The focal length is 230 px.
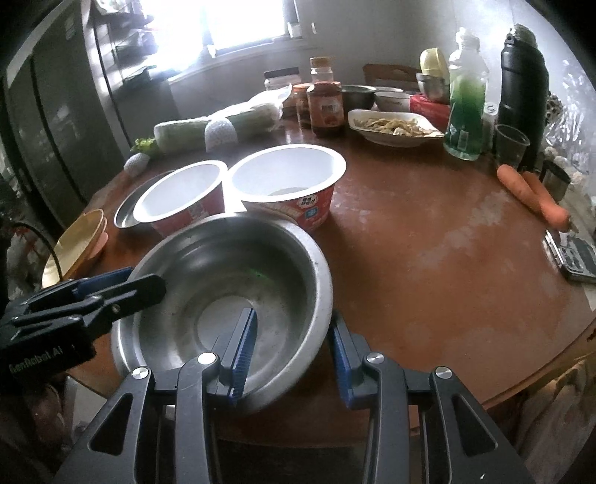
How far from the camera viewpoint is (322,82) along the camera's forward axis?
1.017 ft

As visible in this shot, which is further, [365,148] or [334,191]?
[365,148]

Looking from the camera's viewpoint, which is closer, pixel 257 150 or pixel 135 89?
pixel 257 150

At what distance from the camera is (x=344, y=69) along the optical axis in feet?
3.326

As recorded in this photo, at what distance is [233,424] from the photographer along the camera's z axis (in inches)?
4.24

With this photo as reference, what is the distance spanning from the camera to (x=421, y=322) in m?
0.135

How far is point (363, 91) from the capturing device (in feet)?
1.406

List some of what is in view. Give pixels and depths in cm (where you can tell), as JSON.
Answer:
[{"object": "steel bowl", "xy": [231, 298], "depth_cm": 17.0}, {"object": "matte black flask", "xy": [522, 89]}, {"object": "round brown wooden table", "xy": [428, 268], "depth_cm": 16.3}]

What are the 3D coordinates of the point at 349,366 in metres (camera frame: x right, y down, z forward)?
(0.020, 0.040, 0.075)

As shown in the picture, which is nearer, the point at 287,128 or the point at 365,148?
the point at 365,148

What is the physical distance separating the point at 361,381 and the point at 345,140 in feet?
1.259

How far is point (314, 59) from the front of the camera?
11.03 inches

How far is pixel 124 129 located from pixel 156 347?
1.088 m

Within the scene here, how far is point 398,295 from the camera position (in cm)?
15.3

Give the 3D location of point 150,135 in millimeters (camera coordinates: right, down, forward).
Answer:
(-745, -619, 908)

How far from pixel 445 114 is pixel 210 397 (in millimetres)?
507

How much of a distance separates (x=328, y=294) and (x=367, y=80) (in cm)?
128.4

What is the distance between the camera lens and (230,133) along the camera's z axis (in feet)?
1.162
